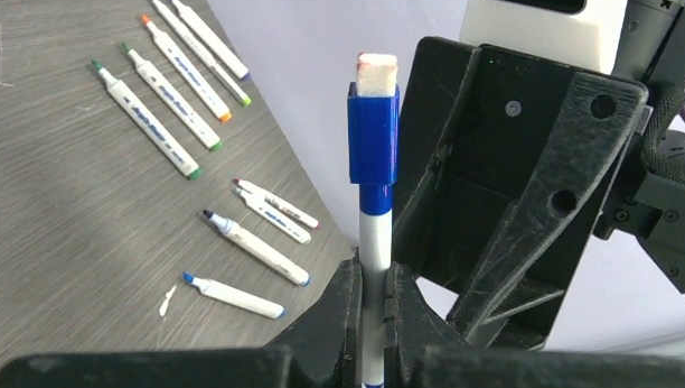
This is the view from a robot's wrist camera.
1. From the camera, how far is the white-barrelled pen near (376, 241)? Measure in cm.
Around 12.8 centimeters.
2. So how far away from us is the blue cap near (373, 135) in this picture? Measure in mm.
The blue cap near (373, 135) sits about 116 millimeters away.
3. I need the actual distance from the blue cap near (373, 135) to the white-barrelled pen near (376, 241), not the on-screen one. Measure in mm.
Approximately 29 millimeters.
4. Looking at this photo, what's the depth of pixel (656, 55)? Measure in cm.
Roughly 21.4 centimeters from the viewpoint.
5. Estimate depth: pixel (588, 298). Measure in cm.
About 59.5 centimeters from the camera.
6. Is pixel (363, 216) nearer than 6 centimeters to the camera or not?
No
